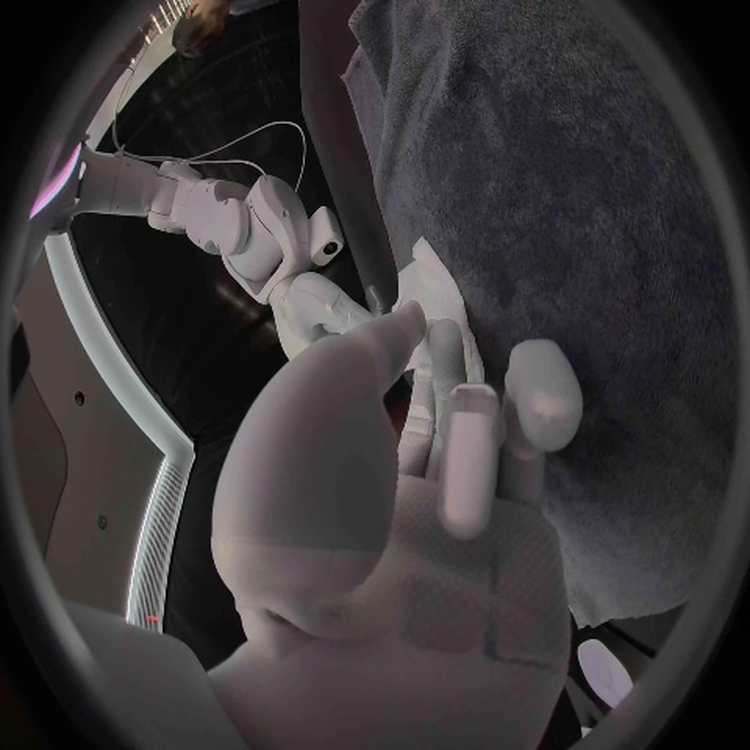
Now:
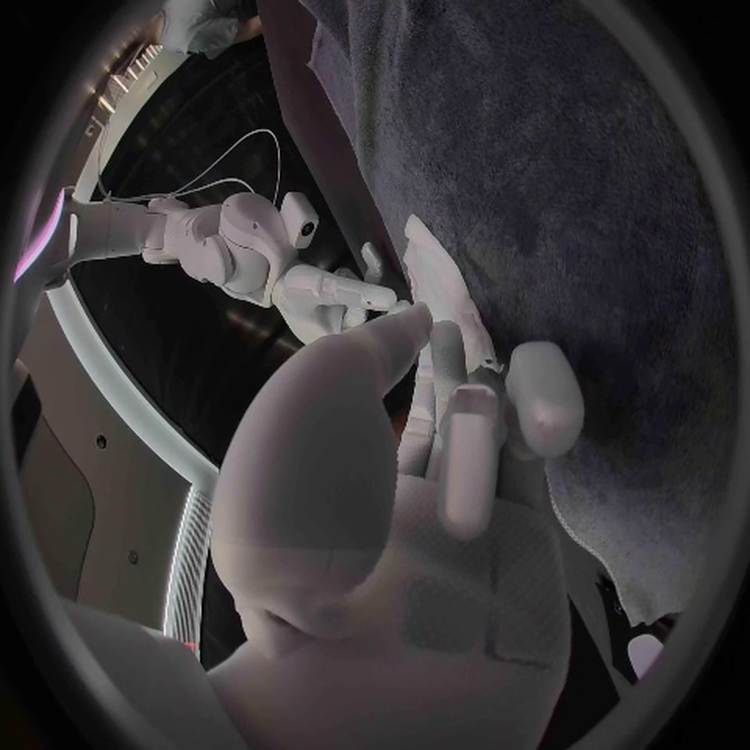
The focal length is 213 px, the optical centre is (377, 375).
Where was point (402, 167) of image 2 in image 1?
[414, 203]
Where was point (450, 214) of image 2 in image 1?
[449, 256]
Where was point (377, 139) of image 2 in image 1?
[395, 171]
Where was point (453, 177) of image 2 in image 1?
[456, 229]
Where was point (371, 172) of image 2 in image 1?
[384, 195]
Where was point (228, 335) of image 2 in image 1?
[218, 310]
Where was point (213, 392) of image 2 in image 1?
[195, 365]
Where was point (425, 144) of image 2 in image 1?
[438, 194]
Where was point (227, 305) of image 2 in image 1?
[219, 279]
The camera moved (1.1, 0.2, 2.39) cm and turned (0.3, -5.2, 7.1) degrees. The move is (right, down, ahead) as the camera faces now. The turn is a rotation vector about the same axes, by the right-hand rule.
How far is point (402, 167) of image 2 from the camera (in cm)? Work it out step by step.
In image 1: (414, 203)
Lens distortion: too large to triangulate
Depth by eye ≈ 11.3 cm
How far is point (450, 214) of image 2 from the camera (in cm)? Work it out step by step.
In image 1: (449, 256)
Lens distortion: too large to triangulate
Depth by eye ≈ 10.1 cm
